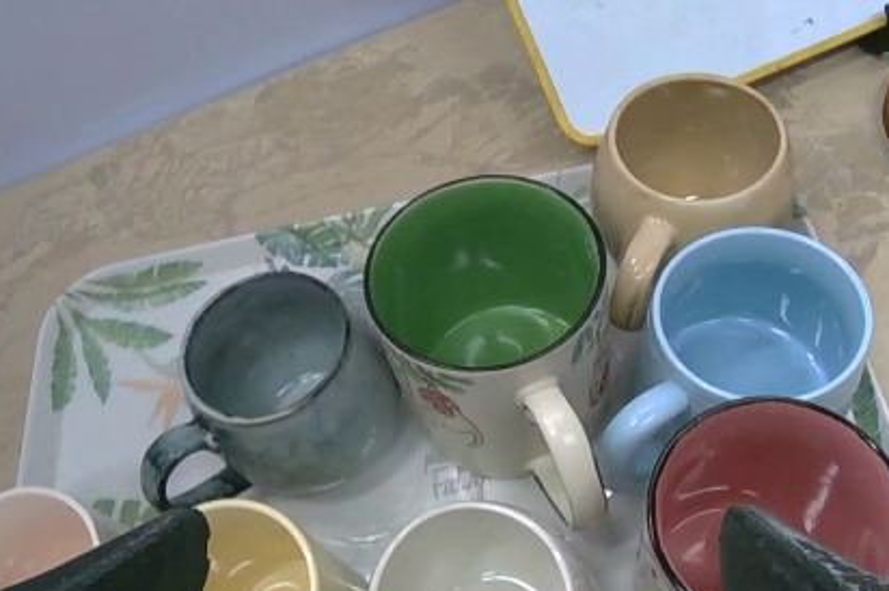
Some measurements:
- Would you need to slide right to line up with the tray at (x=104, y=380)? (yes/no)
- No
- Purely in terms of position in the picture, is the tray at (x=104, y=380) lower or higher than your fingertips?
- In the picture, the tray at (x=104, y=380) appears higher than the fingertips.
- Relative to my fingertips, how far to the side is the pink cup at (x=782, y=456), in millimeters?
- Something like 113 millimeters right.
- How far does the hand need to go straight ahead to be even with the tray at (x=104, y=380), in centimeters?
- Close to 25.1 centimeters.
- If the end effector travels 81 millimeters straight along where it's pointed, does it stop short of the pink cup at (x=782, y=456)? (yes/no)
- Yes
